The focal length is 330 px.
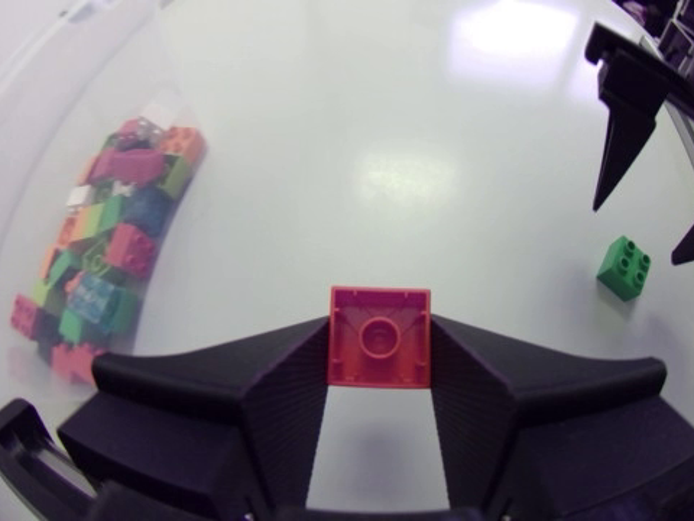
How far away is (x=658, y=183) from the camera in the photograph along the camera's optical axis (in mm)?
191

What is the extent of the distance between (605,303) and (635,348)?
0.140 feet

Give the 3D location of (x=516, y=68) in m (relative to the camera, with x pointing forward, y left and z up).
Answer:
(0.257, -0.169, 0.193)

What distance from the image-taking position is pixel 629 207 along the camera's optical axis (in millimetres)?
189

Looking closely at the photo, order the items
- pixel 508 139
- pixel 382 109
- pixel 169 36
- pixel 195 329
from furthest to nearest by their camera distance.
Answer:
pixel 169 36, pixel 382 109, pixel 508 139, pixel 195 329

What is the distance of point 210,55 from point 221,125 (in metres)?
0.155

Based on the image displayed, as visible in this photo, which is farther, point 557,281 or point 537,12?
point 537,12

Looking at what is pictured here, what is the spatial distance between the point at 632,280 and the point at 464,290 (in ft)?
0.387

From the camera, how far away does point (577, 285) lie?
177mm

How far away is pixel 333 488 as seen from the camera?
0.512ft

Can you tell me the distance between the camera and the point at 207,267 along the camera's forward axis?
0.712ft

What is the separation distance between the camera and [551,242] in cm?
19.0

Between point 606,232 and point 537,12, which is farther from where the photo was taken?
point 537,12

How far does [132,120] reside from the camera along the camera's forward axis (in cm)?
15.9

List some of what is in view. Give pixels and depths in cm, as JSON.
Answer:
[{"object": "red brick", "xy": [379, 336], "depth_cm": 10.2}]

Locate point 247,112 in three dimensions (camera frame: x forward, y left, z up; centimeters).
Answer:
(27.1, 9.4, 13.4)

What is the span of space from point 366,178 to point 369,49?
170 mm

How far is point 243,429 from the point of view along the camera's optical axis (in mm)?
43
